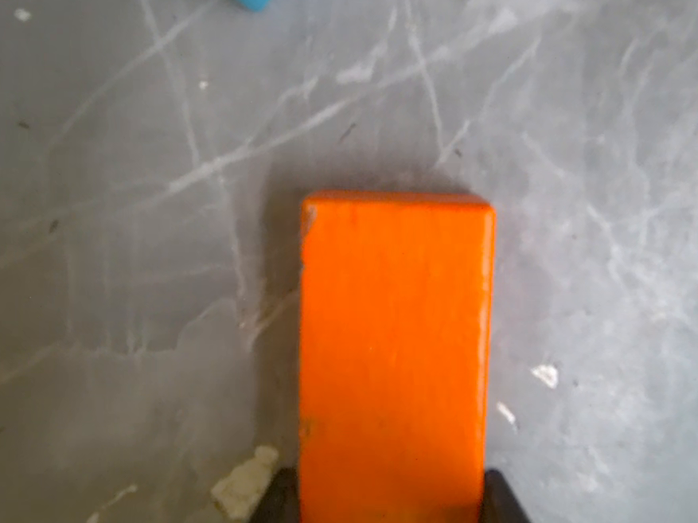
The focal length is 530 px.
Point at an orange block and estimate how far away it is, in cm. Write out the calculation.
Position in the image: (393, 254)
Endpoints: (300, 441), (484, 443)
Apparent size = sqrt((484 - 300)**2 + (443 - 441)**2) = 184 px
Actual size ~ 2.8 cm
Depth = focal length * actual size / apparent size = 530 * 2.8 / 184 = 8.1 cm
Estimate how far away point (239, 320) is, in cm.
9.5
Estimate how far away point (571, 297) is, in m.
0.094
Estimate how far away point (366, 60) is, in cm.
9.0
